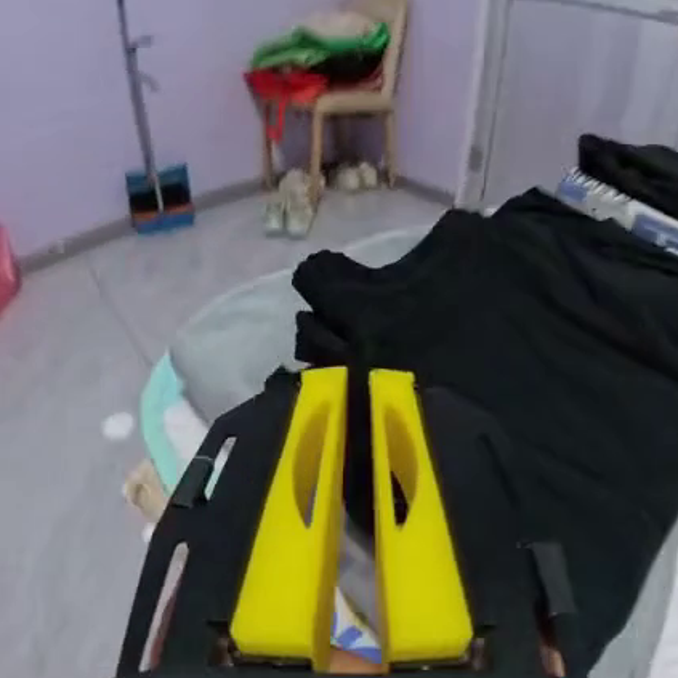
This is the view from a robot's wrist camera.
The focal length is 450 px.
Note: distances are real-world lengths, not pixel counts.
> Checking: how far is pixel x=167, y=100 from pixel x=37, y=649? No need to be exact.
8 feet
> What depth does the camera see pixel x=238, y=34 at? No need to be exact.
7 feet
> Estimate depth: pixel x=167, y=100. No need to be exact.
7 feet
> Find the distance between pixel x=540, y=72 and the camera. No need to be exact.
6 feet
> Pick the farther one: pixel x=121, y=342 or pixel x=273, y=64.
pixel x=273, y=64
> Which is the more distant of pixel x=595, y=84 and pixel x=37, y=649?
pixel x=595, y=84
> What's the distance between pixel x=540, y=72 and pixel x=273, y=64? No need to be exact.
4 feet
